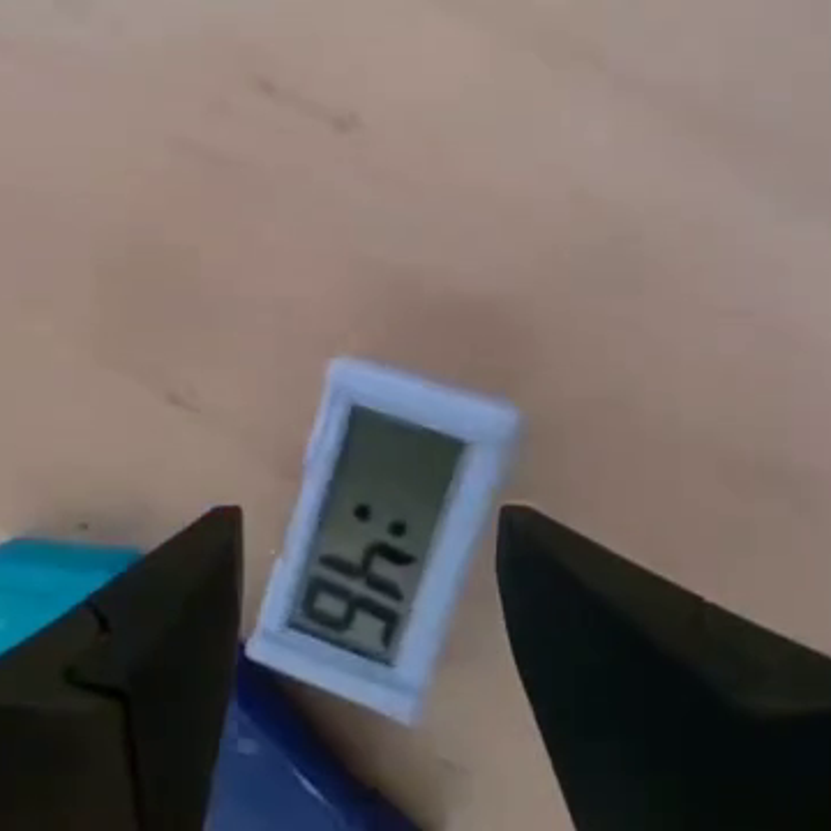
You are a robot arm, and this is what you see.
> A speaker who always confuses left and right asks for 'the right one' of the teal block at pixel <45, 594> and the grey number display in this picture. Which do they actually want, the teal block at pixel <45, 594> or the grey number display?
the teal block
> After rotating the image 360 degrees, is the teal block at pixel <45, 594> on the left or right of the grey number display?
left
